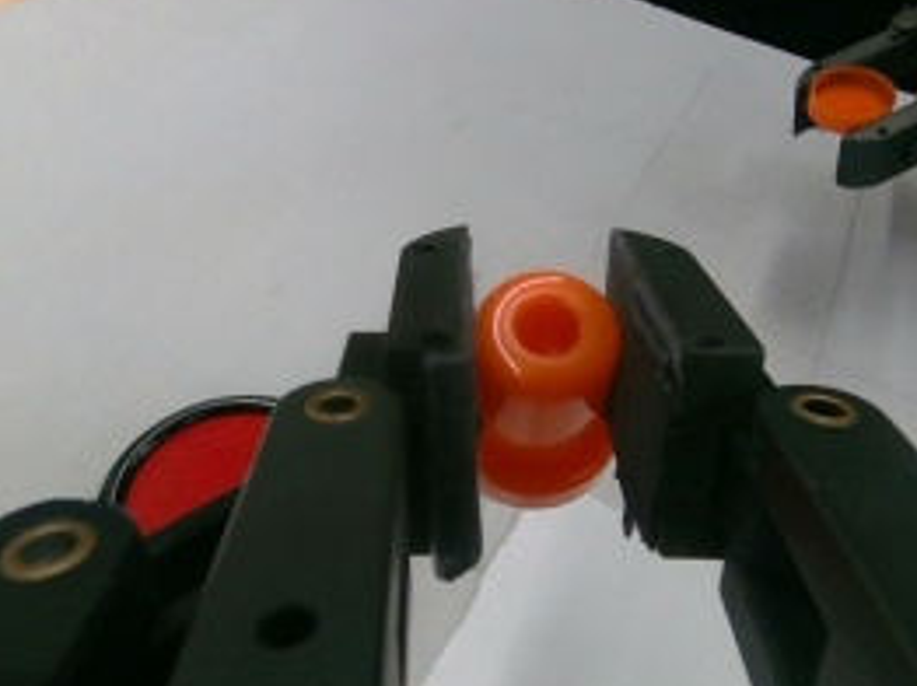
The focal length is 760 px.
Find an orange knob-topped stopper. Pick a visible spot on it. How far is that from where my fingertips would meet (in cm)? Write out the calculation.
Where the fingertips would meet: pixel (520, 334), depth ~ 10.8 cm
Orange knob-topped stopper: pixel (544, 320), depth ~ 9.8 cm
Ahead = object depth - fingertip depth = 9.8 - 10.8 = -1.0 cm
Right of the fingertips ~ 0.3 cm
Down from the fingertips ~ -0.2 cm
Straight-line distance = sqrt(ahead**2 + right**2 + down**2) = sqrt((-1.0)**2 + 0.3**2 + (-0.2)**2) = 1.1 cm
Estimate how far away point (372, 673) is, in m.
0.05
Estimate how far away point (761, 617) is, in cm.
7.4
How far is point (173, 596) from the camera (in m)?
0.07
